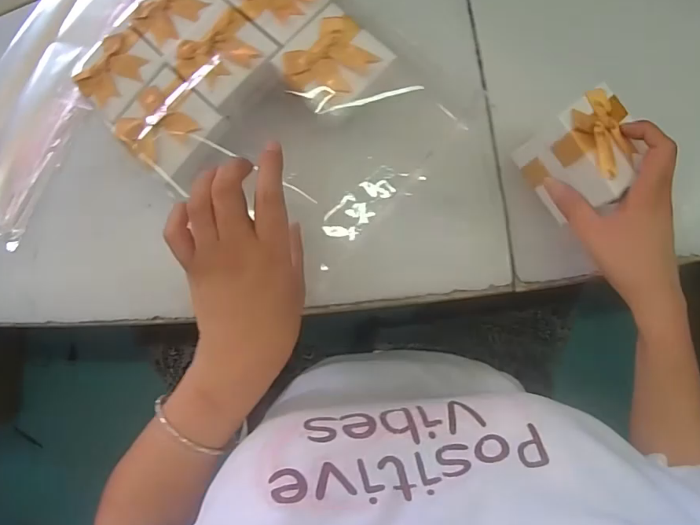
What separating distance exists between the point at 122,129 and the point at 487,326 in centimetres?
46.7

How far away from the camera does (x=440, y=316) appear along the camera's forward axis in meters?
0.611

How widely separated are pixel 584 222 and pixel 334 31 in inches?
9.30

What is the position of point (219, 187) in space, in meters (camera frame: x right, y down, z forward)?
(-0.077, -0.042, 0.273)

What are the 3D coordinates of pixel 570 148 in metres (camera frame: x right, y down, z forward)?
(0.151, -0.077, 0.301)

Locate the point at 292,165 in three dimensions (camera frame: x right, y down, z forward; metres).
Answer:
(-0.050, -0.083, 0.412)

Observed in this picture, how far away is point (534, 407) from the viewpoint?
11.22 inches

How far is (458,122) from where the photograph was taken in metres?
0.406

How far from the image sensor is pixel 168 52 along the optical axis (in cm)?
35.1

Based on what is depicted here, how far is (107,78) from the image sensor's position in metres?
0.353

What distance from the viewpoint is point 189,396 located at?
30.7 cm

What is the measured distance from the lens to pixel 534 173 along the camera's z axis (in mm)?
352

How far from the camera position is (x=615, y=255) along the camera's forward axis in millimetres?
298

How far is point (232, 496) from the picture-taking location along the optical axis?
248mm
